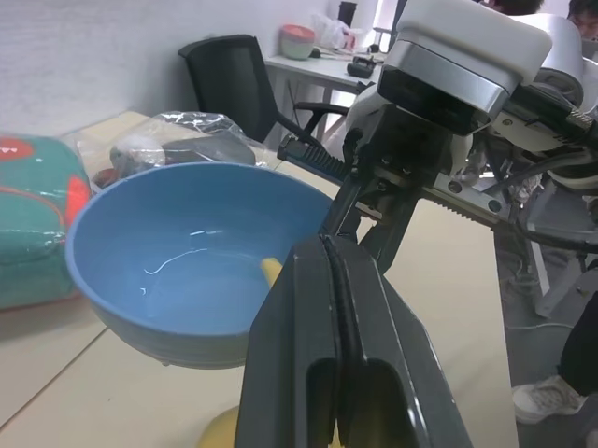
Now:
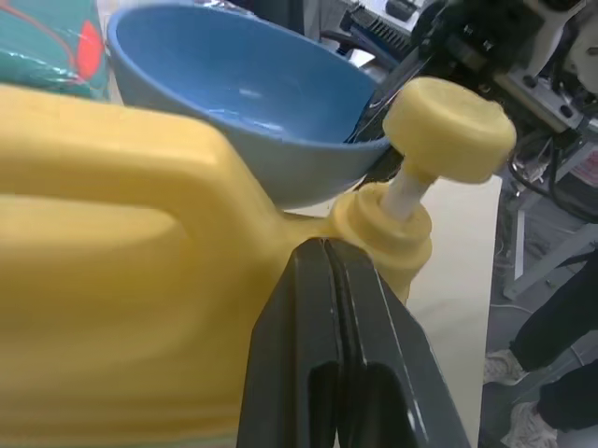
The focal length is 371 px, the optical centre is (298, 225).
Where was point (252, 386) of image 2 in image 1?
on the gripper
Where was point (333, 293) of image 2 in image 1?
on the gripper
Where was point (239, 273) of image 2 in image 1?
out of view
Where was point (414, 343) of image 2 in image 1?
on the gripper
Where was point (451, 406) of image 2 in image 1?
on the gripper
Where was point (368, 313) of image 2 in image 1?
on the gripper
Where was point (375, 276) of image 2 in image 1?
on the gripper
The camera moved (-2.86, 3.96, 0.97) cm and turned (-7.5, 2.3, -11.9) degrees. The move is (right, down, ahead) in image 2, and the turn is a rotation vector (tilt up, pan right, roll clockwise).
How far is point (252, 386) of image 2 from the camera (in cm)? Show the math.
Match in image 1: it moves with the camera, so can't triangulate
Depth ≈ 5.8 cm
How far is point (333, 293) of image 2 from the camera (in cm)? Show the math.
Match in image 1: it moves with the camera, so can't triangulate
Depth ≈ 6.8 cm
